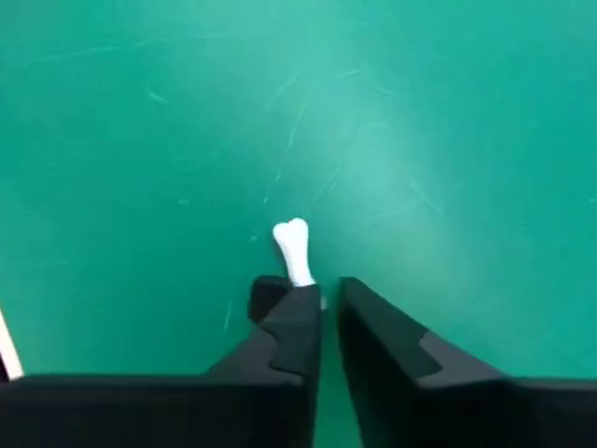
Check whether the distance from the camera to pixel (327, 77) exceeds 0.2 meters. no
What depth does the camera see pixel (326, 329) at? 0.097 meters
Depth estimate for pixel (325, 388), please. 0.099 meters
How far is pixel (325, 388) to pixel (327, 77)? 0.080 meters
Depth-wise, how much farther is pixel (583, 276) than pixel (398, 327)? 0.030 meters
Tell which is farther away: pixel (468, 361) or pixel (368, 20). pixel (368, 20)
